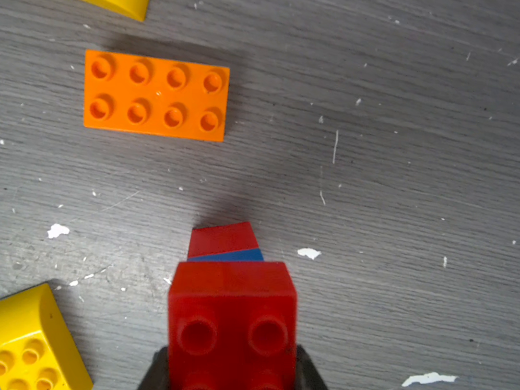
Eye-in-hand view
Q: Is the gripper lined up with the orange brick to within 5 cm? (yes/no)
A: No.
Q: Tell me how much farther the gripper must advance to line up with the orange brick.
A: 7.7 cm more.
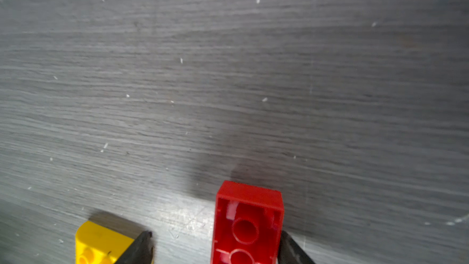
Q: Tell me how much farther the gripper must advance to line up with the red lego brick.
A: 0.5 cm more.
